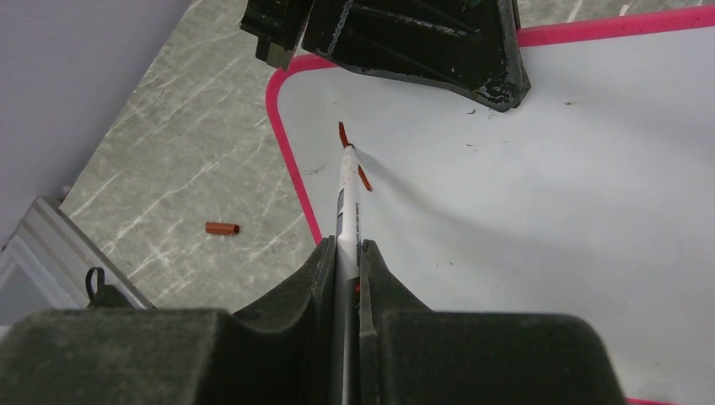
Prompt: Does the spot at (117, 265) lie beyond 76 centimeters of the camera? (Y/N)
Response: N

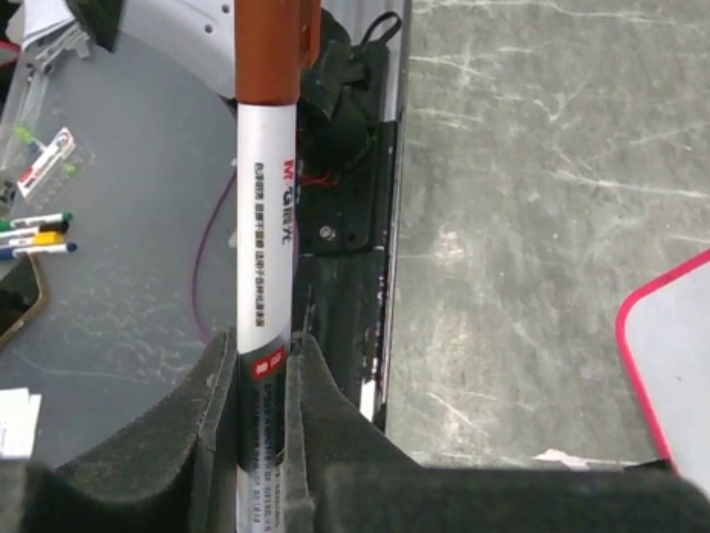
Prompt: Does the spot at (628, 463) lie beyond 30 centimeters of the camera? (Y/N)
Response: Y

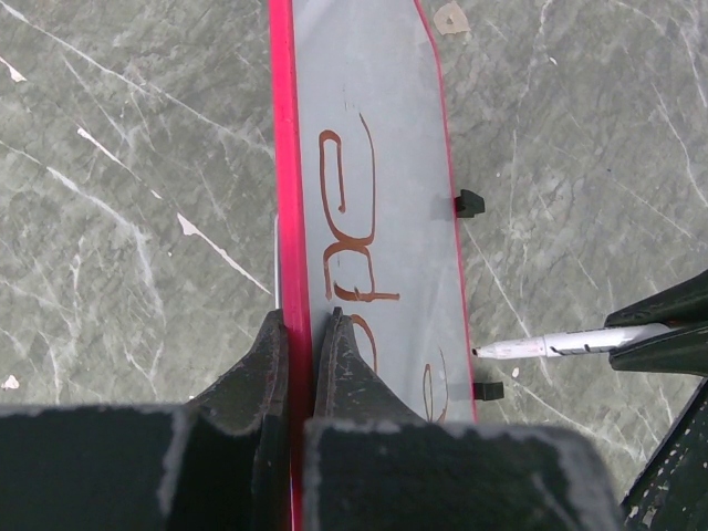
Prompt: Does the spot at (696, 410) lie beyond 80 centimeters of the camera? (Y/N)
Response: N

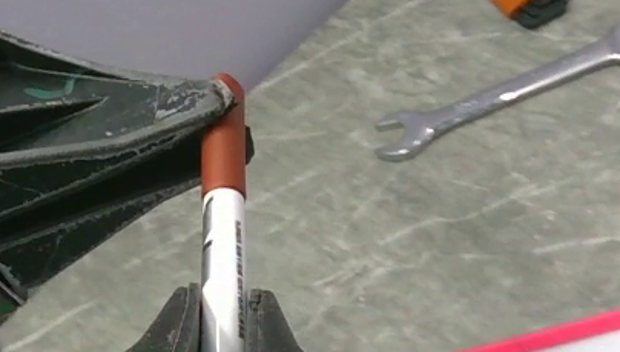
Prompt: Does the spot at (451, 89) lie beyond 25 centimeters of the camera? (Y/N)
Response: Y

